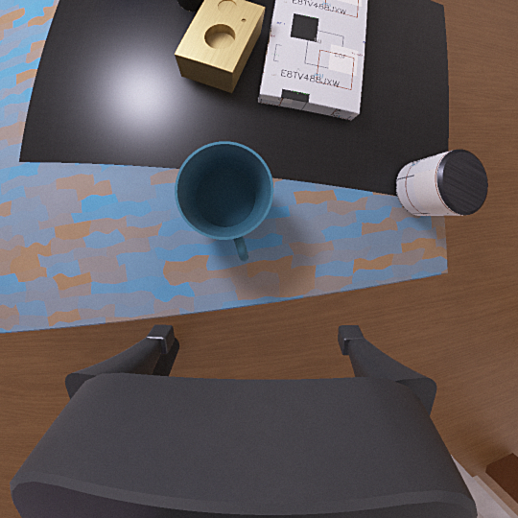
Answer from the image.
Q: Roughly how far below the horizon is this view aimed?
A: Approx. 83°
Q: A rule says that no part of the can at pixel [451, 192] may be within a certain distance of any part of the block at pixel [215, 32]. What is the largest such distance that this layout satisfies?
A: Approx. 0.239 metres
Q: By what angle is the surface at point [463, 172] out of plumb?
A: Approx. 90°
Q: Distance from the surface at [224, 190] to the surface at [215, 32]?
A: Approx. 0.195 metres
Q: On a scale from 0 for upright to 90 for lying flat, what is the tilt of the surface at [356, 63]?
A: Approx. 90°
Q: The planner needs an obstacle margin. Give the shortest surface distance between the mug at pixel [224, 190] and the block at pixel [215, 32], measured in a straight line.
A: Approx. 0.088 metres
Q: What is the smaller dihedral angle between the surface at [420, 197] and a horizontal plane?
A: Approx. 90°
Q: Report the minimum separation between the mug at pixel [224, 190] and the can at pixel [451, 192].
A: Approx. 0.174 metres
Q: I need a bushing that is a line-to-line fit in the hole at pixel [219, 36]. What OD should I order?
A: Approx. 0.035 metres
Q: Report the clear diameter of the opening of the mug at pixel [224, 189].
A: Approx. 0.089 metres
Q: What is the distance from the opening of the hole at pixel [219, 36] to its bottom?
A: Approx. 0.020 metres
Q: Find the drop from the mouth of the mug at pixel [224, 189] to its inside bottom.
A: Approx. 0.093 metres
